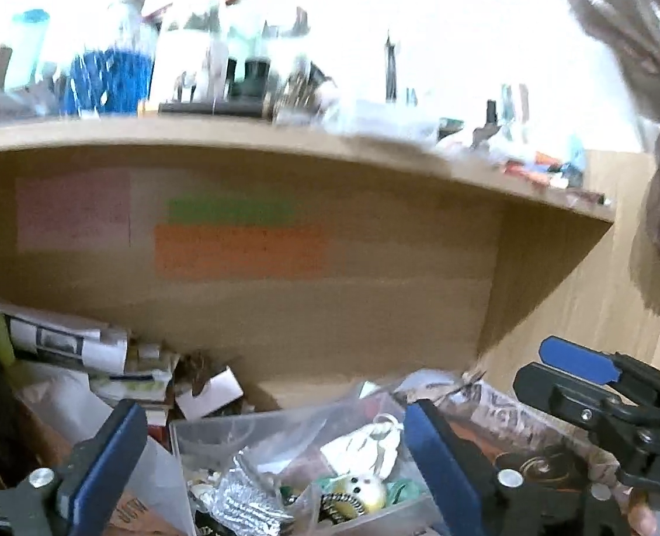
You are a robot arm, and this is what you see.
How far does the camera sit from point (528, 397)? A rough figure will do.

Roughly 14 centimeters.

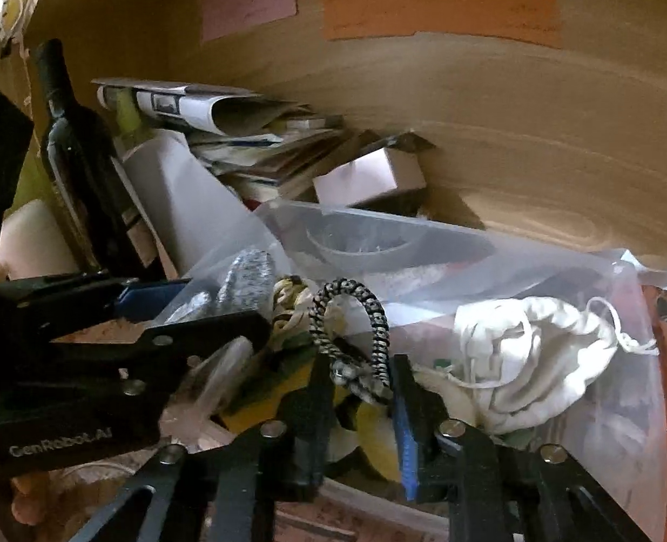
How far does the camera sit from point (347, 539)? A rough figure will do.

Roughly 12 centimeters.

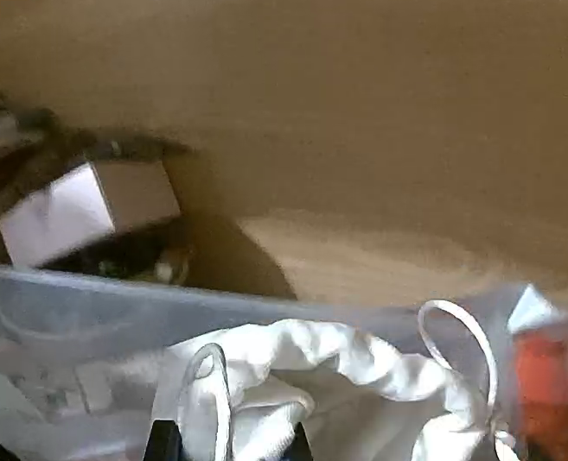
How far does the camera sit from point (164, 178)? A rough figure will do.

Roughly 30 centimeters.

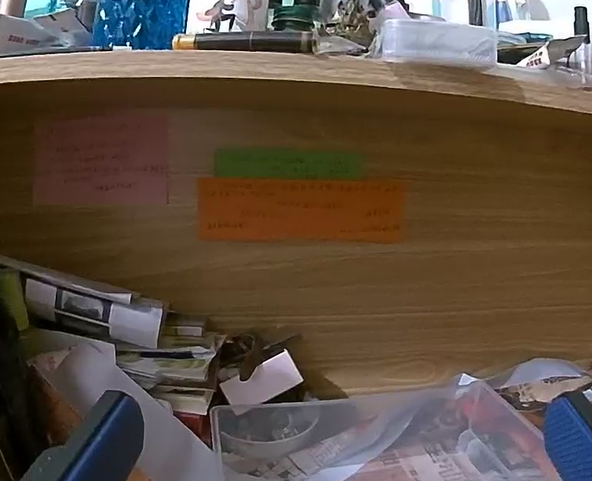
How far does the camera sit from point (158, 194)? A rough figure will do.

Roughly 46 centimeters.

